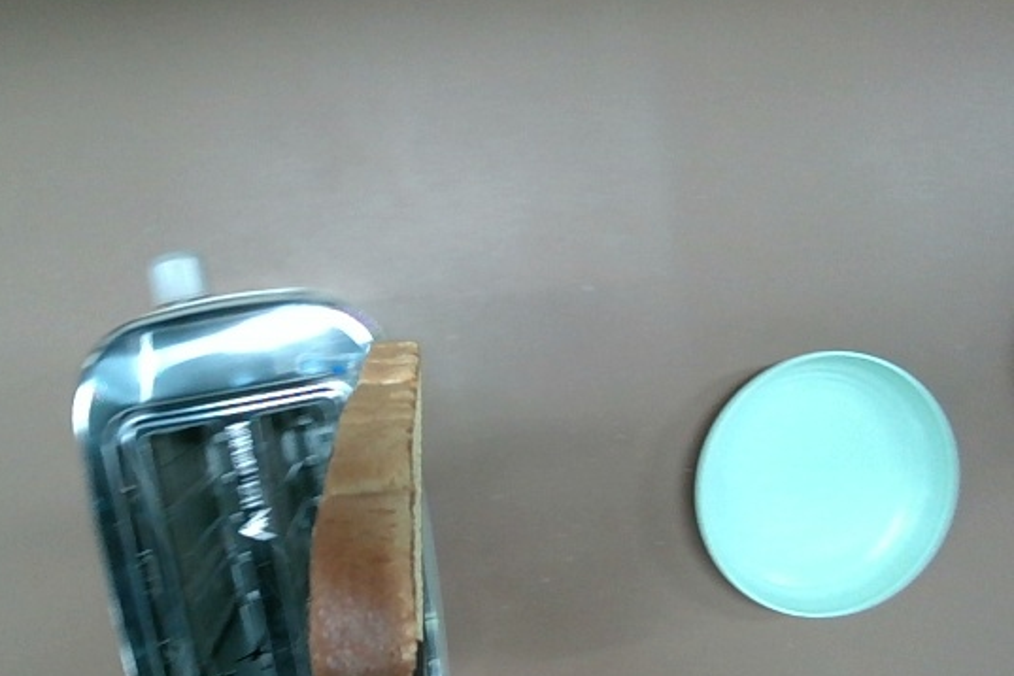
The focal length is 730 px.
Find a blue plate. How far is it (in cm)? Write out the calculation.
Position in the image: (828, 476)
Edges: (695, 484), (958, 484)
Span in pixels = 958 − 695 = 263 px
True span ≈ 20.0 cm
Distance = focal length × true span / span in pixels = 730 × 20.0 / 263 = 55.5 cm
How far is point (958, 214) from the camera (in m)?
0.542
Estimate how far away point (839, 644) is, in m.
0.570
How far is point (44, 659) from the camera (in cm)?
53.0
